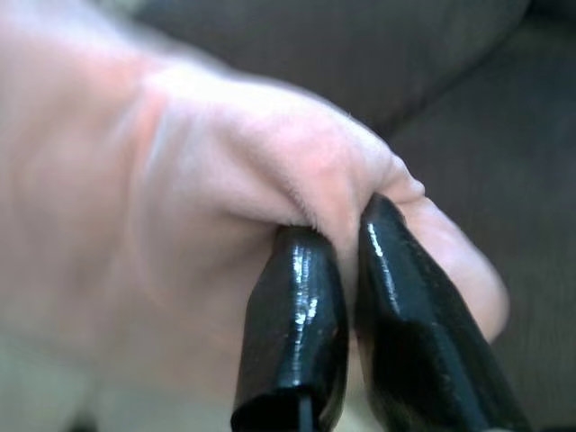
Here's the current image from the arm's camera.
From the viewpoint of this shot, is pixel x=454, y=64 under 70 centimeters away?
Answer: Yep
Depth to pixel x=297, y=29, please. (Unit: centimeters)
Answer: 32 centimeters
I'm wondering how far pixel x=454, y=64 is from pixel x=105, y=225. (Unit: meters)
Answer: 0.46 meters
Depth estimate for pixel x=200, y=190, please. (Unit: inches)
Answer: 3 inches
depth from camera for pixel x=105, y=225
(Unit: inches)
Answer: 5 inches
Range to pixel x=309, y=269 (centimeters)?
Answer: 6 centimeters
